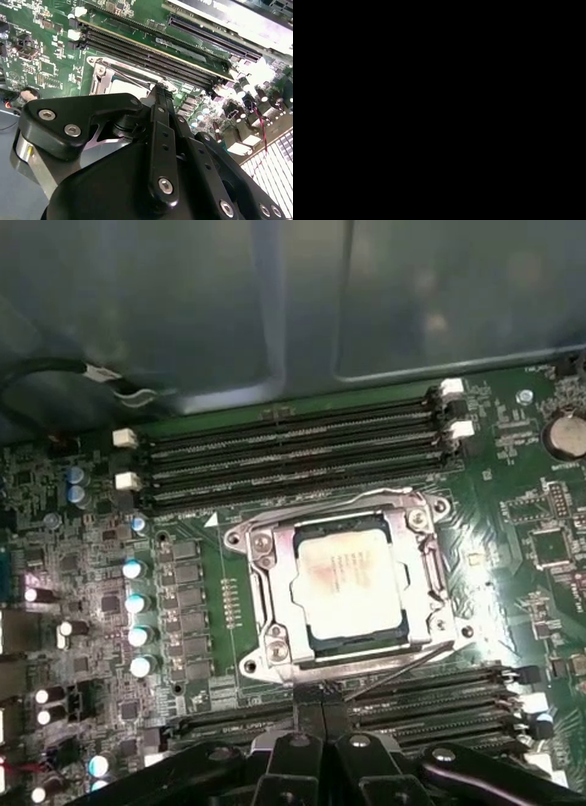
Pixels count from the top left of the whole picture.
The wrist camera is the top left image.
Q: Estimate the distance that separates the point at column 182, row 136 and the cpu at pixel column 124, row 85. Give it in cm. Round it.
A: Approximately 11 centimeters.
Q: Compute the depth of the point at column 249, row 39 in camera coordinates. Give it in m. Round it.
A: Maybe 0.09 meters.
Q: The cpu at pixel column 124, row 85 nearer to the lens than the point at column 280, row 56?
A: No
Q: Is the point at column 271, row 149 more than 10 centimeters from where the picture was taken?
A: Yes
